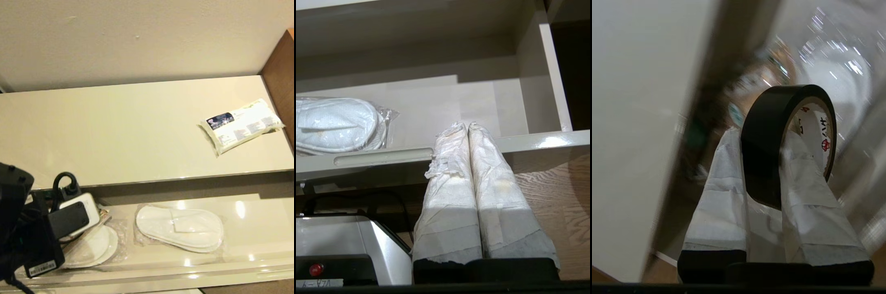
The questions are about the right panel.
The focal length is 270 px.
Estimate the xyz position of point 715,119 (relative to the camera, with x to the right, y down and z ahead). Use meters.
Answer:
(-0.043, -0.049, 0.476)

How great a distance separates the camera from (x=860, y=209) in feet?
1.204

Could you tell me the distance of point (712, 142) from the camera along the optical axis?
490mm

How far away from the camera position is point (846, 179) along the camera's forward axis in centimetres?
43.9

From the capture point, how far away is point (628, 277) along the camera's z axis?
1.386ft

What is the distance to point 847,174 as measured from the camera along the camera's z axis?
43.5 centimetres

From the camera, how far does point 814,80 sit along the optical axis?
0.420 meters

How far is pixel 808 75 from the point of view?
16.73 inches

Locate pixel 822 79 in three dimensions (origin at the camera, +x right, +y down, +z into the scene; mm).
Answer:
(129, -104, 414)

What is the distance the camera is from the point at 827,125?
0.562 feet

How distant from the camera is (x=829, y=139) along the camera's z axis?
177 mm
